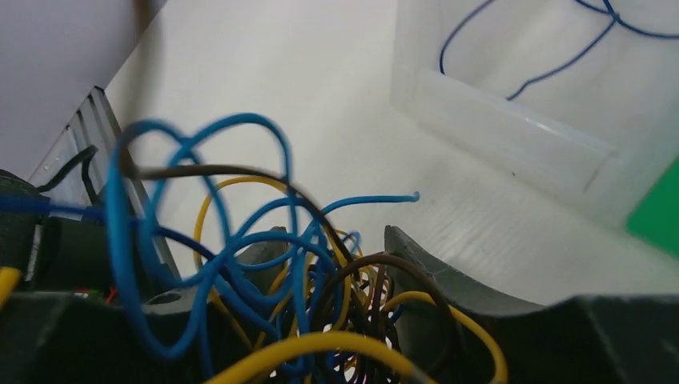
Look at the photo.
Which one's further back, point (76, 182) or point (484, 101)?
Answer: Point (76, 182)
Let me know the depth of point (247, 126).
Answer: Around 30.2 cm
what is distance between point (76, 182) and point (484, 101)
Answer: Around 48.2 cm
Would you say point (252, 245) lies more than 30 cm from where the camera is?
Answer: No
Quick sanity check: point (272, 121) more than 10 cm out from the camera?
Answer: Yes
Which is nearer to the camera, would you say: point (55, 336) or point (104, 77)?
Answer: Point (55, 336)
